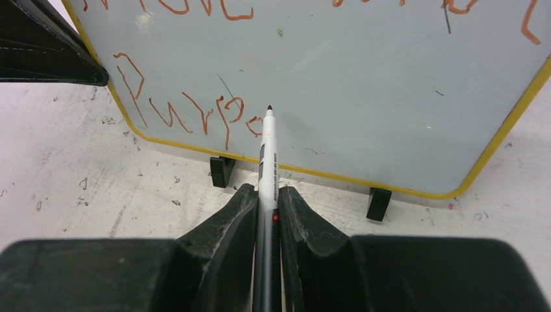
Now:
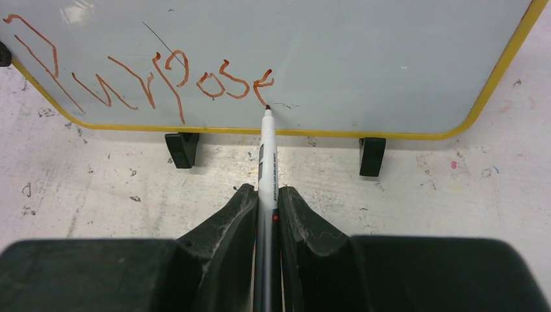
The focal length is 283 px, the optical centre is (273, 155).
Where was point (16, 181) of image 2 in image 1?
[76, 175]
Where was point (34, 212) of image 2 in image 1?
[87, 203]
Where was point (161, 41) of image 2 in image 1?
[227, 89]
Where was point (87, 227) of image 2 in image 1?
[131, 222]
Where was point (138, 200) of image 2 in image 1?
[178, 204]
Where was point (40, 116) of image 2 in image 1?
[103, 122]
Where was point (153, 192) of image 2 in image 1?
[192, 198]
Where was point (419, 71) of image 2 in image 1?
[421, 136]
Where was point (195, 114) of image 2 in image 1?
[238, 145]
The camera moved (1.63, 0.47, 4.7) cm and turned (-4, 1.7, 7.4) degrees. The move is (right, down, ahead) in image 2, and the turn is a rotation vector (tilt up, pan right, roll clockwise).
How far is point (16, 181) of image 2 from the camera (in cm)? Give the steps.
Match in image 1: (76, 175)
Lens distortion: small
Corrected for the turn = (76, 175) rotated by (4, -1.7, -7.4) degrees = (68, 182)
Shift in x = 68 - 16 = 52 px
Pixels from centre = 68 - 273 = -205 px
Depth = (focal length × move right - pixels from centre × move ahead) / shift = (283 × 1.63 - (-205) × 4.7) / 52 = (461.29 - (-963.5)) / 52 = 1424.79 / 52 = 27.4 cm
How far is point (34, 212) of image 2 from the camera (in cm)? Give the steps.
Match in image 1: (87, 203)
Lens distortion: small
Corrected for the turn = (87, 203) rotated by (4, -1.7, -7.4) degrees = (84, 208)
Shift in x = 84 - 34 = 50 px
Pixels from centre = 84 - 273 = -189 px
Depth = (focal length × move right - pixels from centre × move ahead) / shift = (283 × 1.63 - (-189) × 4.7) / 50 = (461.29 - (-888.3)) / 50 = 1349.59 / 50 = 27.0 cm
